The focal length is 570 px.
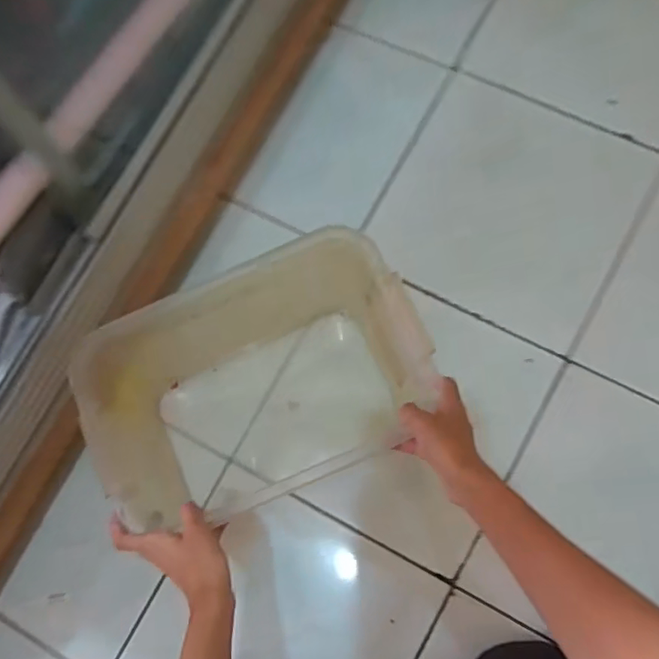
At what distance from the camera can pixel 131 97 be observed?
57.5 centimetres

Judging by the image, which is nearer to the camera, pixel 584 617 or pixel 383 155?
pixel 584 617

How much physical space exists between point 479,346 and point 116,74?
478mm

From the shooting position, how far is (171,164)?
2.094ft

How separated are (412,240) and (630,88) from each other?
0.335 m

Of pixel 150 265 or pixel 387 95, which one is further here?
pixel 387 95

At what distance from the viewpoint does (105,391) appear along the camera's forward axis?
1.928 feet

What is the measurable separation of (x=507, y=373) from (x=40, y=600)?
0.617 meters

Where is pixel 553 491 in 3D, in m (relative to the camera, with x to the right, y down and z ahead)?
(0.255, 0.189, 0.636)

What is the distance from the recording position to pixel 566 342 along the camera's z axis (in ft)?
2.302

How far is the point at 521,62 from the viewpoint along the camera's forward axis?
2.659 feet

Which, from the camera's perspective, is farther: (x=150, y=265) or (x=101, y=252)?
(x=150, y=265)

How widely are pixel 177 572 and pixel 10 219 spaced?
1.127 ft

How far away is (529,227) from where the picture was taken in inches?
29.14

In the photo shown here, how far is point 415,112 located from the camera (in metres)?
0.803

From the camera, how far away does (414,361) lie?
1.790ft

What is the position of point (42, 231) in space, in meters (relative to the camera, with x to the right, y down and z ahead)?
(-0.268, -0.086, 0.545)

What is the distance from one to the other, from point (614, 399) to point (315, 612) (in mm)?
424

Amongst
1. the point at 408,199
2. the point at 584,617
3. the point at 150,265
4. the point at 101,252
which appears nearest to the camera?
the point at 584,617

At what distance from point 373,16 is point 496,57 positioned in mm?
178

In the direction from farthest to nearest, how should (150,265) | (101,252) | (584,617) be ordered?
(150,265)
(101,252)
(584,617)

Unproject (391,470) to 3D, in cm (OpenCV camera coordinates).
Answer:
(7.3, 17.2, 66.3)

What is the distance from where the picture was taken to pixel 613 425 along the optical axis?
2.141ft
